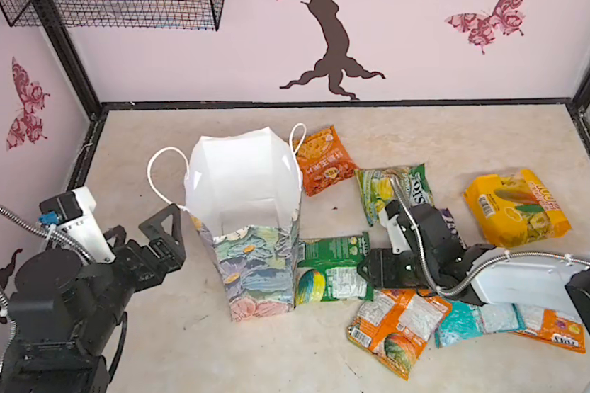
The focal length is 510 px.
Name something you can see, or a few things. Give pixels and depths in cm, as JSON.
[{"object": "yellow corn snack bag", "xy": [510, 207], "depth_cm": 98.6}]
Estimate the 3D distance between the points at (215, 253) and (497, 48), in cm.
82.5
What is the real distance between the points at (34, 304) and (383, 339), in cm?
56.4
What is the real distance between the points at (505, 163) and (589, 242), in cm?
22.7
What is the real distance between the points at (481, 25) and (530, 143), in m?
0.289
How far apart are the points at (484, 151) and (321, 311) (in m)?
0.527
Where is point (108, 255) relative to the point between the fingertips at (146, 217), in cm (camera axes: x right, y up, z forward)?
-1.0, -2.9, -10.0
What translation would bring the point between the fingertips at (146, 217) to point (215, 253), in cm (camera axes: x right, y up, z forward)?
8.0, -5.7, 4.9
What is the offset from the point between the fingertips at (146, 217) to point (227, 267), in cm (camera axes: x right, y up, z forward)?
9.1, -8.3, 8.1
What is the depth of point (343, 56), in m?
1.191
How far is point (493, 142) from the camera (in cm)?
117.2
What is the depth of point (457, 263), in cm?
70.3
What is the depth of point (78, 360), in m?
0.481
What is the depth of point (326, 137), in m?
1.145
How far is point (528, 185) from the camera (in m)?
1.016
